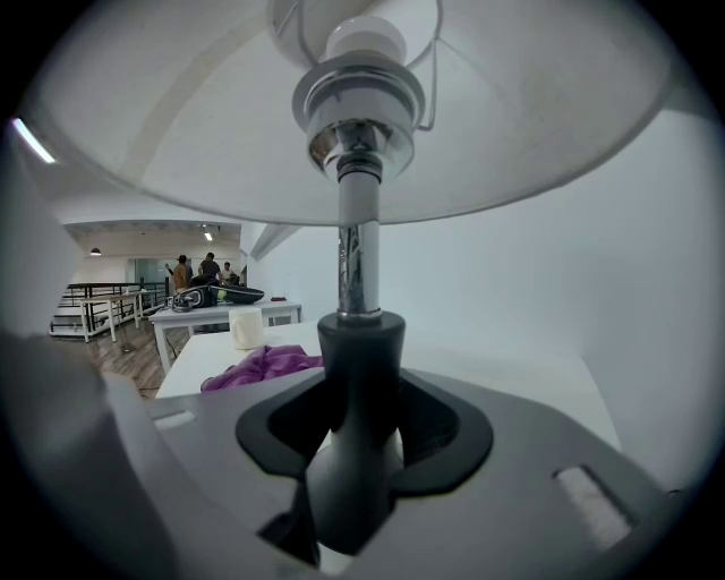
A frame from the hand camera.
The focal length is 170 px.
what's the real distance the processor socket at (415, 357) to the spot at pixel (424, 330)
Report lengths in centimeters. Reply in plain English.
This photo doesn't show any processor socket.

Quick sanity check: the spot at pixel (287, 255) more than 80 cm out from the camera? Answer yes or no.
yes

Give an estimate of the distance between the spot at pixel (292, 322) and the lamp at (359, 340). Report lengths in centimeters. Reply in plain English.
Just about 121.4 cm.

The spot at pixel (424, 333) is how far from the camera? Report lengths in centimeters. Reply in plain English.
45.6 cm or so.

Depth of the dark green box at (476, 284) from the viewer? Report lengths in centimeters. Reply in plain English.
I can't find the dark green box in this picture.

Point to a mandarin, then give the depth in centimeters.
No mandarin in view, so I can't say.

